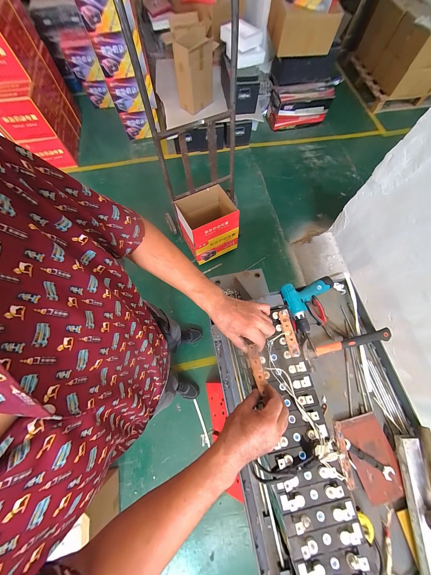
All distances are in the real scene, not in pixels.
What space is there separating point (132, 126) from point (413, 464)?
2.637m

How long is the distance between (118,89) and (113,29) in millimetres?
441

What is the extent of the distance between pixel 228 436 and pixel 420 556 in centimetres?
73.3

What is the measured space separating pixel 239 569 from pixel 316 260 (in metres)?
1.887

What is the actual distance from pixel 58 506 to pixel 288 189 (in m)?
2.191

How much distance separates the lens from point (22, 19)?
1.257 metres

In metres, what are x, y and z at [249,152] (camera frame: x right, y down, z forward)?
(0.344, -1.347, 1.923)

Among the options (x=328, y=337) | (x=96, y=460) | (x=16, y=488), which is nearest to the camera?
(x=16, y=488)

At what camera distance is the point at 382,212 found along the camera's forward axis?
106.8cm

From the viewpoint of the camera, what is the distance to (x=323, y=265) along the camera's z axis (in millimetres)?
1470

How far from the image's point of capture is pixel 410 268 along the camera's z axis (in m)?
0.957

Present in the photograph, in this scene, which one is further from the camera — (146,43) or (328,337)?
(146,43)

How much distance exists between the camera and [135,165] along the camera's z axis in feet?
5.757

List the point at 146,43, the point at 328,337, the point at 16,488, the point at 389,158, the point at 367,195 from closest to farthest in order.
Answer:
1. the point at 16,488
2. the point at 328,337
3. the point at 389,158
4. the point at 367,195
5. the point at 146,43

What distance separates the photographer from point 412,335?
39.37 inches

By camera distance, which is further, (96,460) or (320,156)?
(320,156)

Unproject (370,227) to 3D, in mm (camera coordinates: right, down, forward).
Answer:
(930, -358, 1151)

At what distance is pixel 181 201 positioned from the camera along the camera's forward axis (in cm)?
135.7

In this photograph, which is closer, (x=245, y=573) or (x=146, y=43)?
(x=245, y=573)

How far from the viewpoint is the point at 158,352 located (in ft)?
1.260

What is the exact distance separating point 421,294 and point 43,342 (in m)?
1.392

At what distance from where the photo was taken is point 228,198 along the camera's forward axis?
1330 mm

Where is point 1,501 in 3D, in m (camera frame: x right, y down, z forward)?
(-0.149, 0.149, 0.134)
